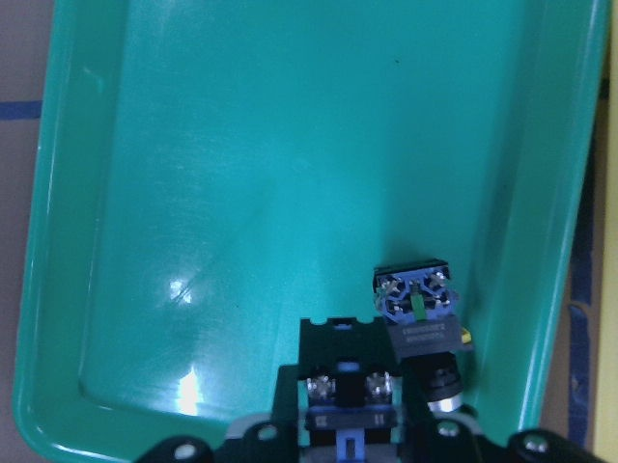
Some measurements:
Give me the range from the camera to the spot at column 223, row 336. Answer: It's about 239 mm away.
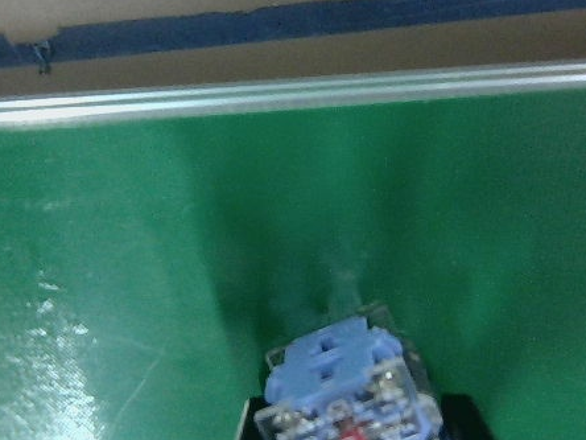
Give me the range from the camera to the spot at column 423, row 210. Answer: It's about 135 mm away.
